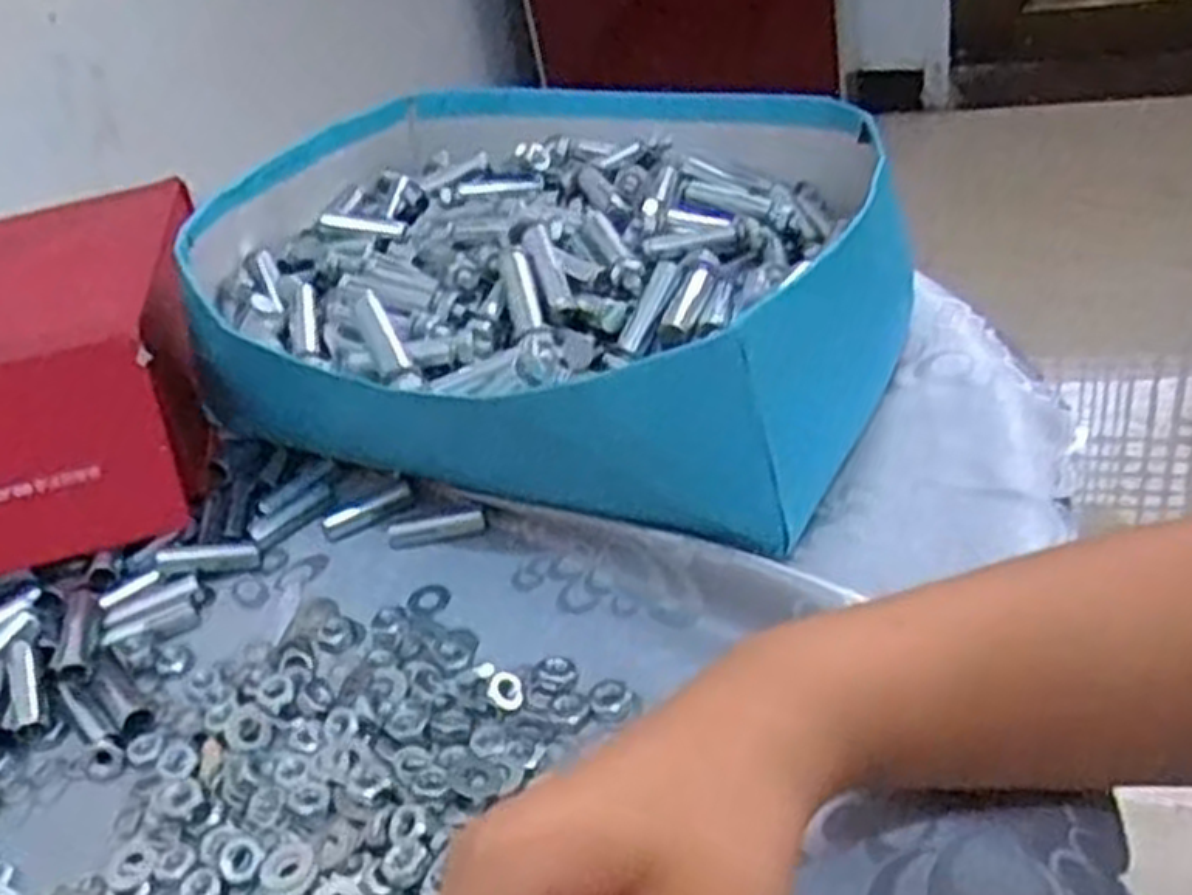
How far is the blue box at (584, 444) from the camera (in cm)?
52.0
